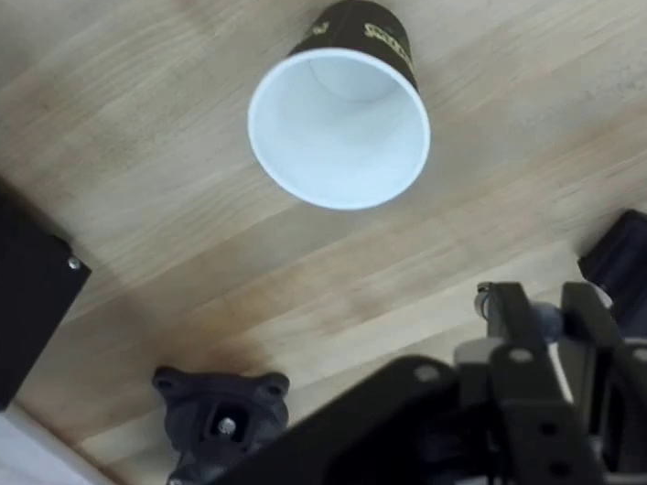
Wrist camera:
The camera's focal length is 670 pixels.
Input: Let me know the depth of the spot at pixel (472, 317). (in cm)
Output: It's 54.9 centimeters away.
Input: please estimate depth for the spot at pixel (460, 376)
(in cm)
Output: Roughly 12.4 centimeters from the viewpoint.
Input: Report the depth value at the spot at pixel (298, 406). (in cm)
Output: Roughly 65.8 centimeters.
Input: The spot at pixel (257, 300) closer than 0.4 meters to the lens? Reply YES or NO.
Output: NO
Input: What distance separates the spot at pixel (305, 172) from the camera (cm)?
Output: Depth: 35.3 centimeters.
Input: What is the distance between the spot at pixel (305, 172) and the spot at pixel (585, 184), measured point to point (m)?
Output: About 0.215 meters apart.
